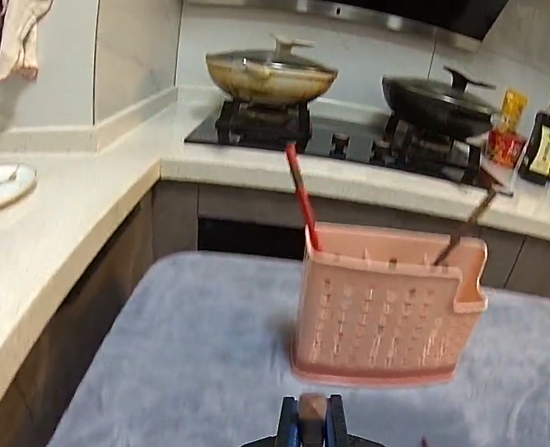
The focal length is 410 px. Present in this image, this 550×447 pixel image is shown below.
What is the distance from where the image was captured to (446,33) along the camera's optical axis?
109.1cm

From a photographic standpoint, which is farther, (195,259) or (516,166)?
(516,166)

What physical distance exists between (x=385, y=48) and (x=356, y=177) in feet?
2.116

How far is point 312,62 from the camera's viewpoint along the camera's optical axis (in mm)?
956

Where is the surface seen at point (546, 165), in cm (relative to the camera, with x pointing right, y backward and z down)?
(77.8, -101.6, -20.4)

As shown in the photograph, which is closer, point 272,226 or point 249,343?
point 249,343

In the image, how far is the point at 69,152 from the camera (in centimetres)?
76.3

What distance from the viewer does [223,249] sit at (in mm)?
866

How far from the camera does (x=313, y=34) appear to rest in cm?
118.9

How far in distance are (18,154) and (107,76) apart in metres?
0.246

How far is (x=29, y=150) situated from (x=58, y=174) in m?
0.178

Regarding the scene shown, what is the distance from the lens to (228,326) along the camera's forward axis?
463mm

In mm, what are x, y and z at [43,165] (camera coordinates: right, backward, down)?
(-440, -698, -127)

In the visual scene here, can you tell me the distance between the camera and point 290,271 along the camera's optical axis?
0.579m

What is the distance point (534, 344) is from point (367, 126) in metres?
0.888

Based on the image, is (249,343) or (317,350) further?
(249,343)

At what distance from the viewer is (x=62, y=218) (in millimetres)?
518

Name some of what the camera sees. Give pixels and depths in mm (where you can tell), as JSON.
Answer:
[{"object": "blue-grey mat", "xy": [190, 402], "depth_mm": 356}, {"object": "brown chopstick", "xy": [312, 413]}, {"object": "pink perforated utensil basket", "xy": [378, 315], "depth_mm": 357}]
